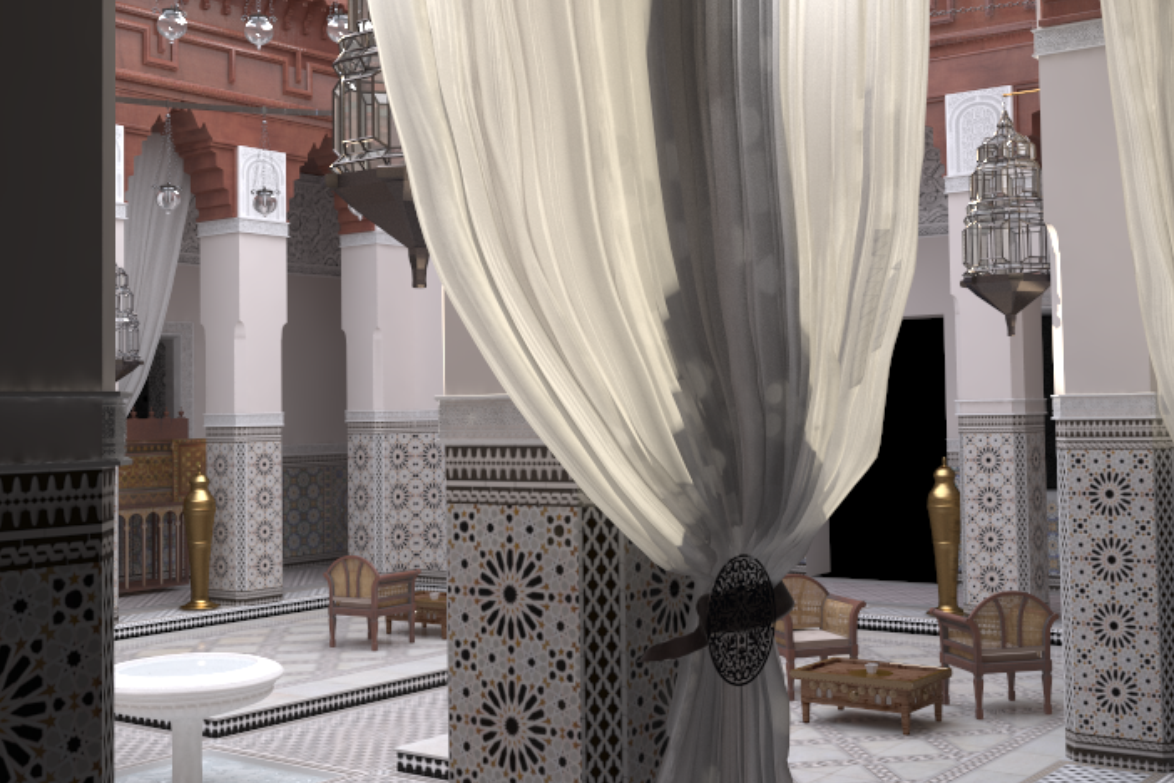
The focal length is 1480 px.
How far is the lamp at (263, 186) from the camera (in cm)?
492.5
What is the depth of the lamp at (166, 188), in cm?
479.2
